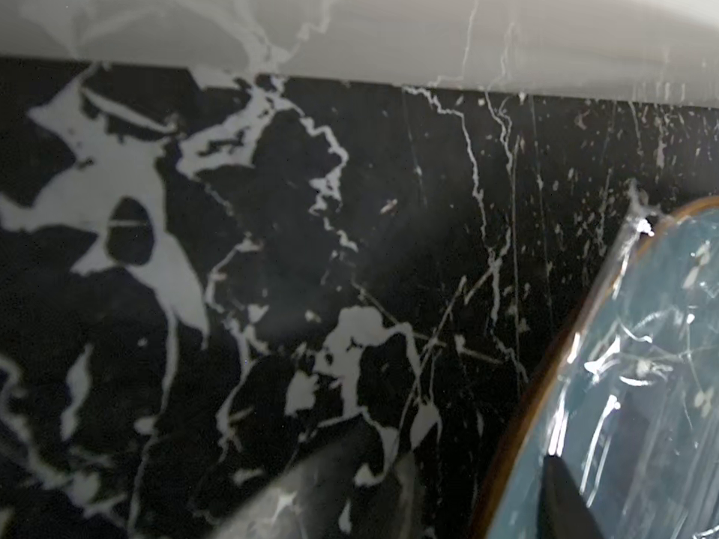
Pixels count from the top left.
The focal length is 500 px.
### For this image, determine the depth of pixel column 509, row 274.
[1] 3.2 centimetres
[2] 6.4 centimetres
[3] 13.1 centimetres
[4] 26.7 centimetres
3

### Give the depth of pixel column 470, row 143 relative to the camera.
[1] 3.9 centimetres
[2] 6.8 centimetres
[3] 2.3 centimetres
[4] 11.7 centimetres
4

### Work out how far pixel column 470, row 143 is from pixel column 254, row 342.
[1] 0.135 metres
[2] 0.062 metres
2

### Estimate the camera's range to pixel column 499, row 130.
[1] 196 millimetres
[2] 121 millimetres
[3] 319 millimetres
2

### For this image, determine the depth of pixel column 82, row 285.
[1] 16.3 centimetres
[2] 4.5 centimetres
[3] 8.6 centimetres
3

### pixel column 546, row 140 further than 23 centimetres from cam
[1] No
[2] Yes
1

